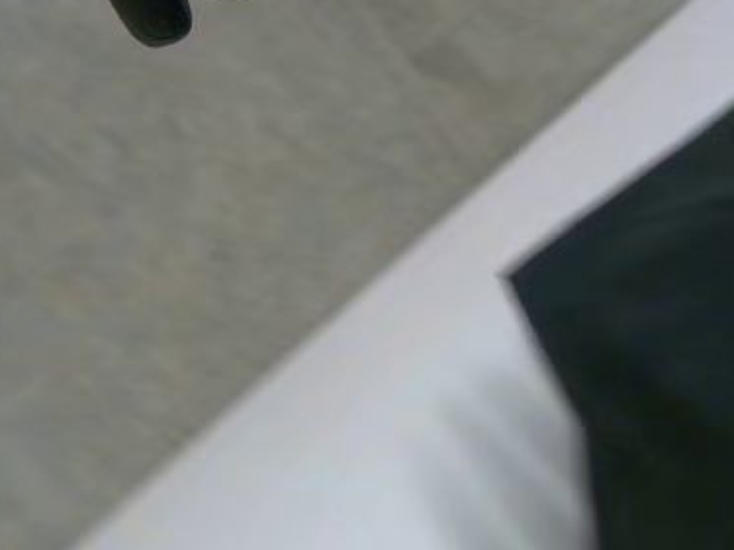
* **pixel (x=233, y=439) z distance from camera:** 59.6 centimetres
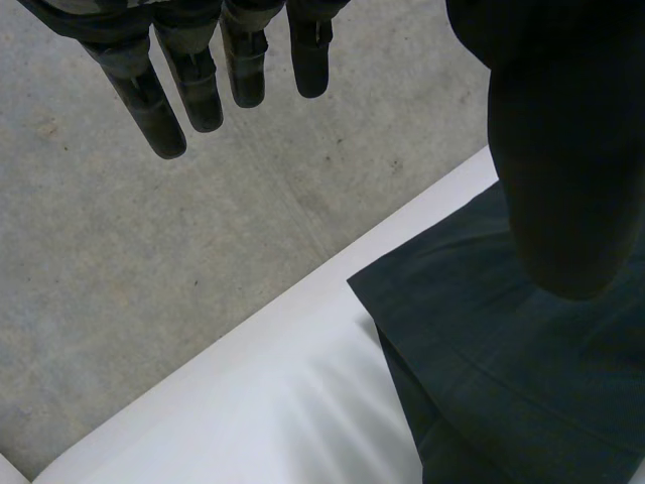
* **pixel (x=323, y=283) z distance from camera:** 63.3 centimetres
